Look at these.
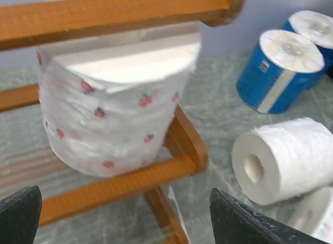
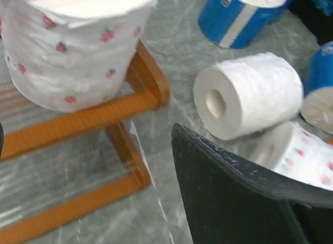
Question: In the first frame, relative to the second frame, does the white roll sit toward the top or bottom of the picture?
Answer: Bottom

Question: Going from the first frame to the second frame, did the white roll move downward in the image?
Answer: No

